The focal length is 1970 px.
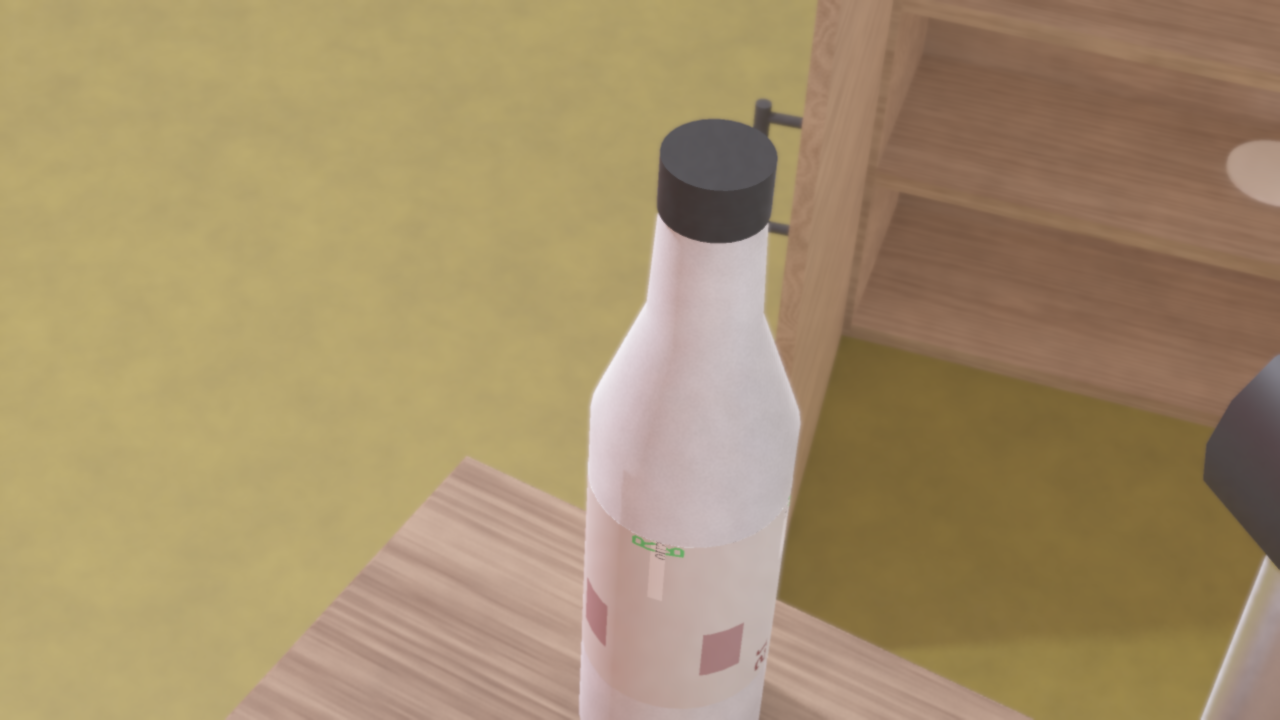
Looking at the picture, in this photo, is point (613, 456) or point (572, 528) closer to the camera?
point (613, 456)

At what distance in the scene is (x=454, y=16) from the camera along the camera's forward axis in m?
2.269

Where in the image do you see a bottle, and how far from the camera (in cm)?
(691,453), 53.4 cm

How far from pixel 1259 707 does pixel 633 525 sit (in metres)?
0.174

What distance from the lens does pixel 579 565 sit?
0.699 meters

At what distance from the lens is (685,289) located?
51.0cm

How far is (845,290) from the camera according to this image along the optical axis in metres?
1.818

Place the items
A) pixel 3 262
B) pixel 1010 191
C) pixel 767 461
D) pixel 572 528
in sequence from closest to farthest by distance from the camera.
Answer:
pixel 767 461, pixel 572 528, pixel 1010 191, pixel 3 262

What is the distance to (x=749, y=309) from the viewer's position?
51.8 centimetres

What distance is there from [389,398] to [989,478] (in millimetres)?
551

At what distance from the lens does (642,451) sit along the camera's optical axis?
0.538m

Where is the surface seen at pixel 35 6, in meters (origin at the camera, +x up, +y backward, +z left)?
(0.404, -2.246, 0.691)

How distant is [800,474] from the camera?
5.656 ft

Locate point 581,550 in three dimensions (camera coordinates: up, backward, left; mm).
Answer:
(-68, -704, 21)

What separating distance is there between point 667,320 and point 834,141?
2.769 ft

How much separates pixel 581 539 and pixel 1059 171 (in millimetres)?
1162

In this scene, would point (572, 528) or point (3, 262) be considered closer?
point (572, 528)

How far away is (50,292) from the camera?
1.894 meters
